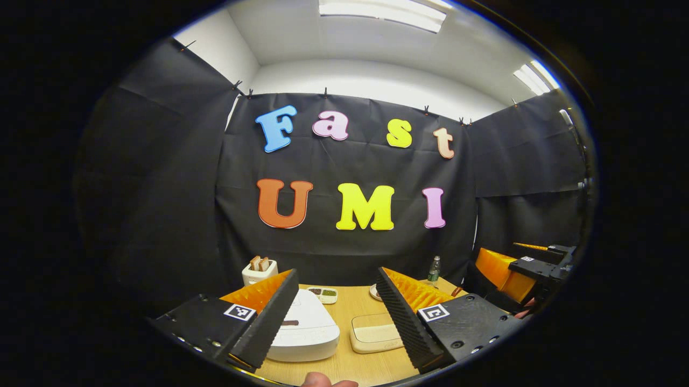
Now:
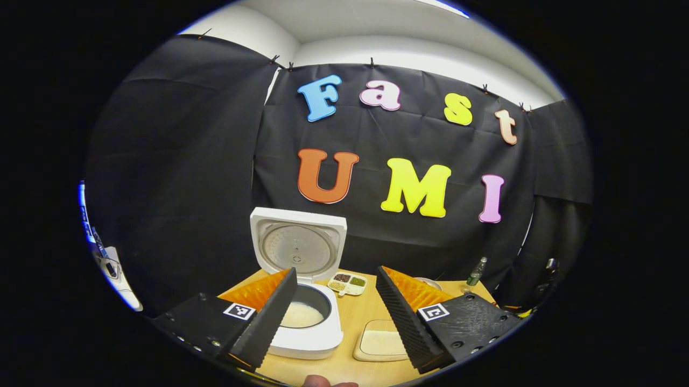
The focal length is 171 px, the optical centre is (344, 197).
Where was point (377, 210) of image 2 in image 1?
[333, 230]
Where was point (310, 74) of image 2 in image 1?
[268, 104]
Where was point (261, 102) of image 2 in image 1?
[221, 131]
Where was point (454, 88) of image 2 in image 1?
[397, 114]
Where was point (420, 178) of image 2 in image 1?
[367, 199]
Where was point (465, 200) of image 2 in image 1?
[410, 212]
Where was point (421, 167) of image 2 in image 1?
[367, 189]
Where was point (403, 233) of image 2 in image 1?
[360, 247]
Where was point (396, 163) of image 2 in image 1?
[346, 188]
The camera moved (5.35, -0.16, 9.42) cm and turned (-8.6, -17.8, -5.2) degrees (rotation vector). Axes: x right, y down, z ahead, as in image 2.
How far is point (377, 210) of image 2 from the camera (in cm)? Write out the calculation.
Same point in image 1: (333, 230)
Lens distortion: small
With the camera's turn undone = (333, 230) rotated by (8.6, 17.8, 5.2) degrees = (385, 206)
Parallax in x = 385 − 377 = 8 px, too small to triangulate
Depth ≈ 80.9 cm
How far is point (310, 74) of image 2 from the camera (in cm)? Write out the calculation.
Same point in image 1: (268, 104)
Lens distortion: too large to triangulate
Depth ≈ 77.6 cm
